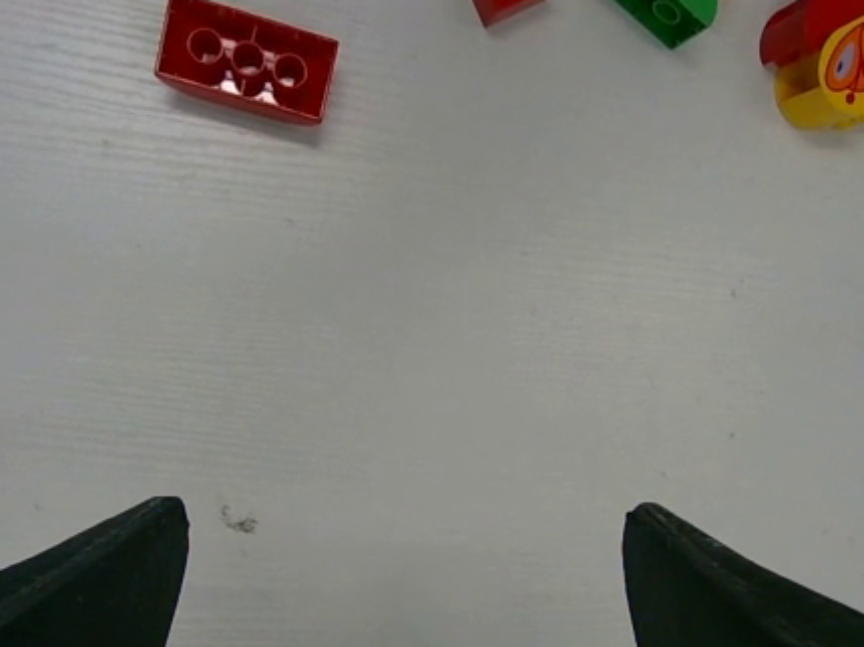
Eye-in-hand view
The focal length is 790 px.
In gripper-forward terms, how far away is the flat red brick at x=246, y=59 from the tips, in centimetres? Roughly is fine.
That'd be 22 centimetres.
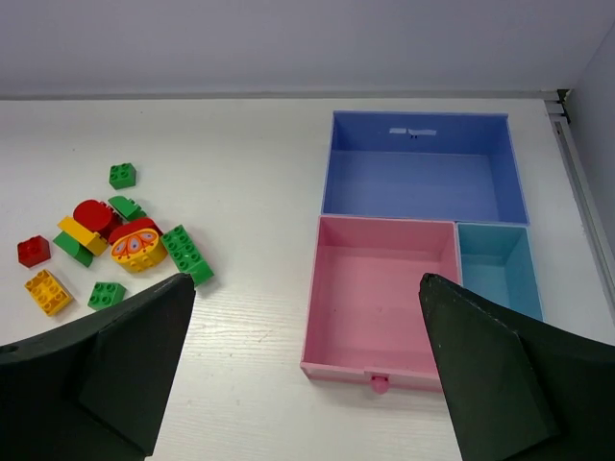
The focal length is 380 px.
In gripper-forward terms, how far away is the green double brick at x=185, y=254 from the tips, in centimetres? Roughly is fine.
That'd be 19 centimetres.
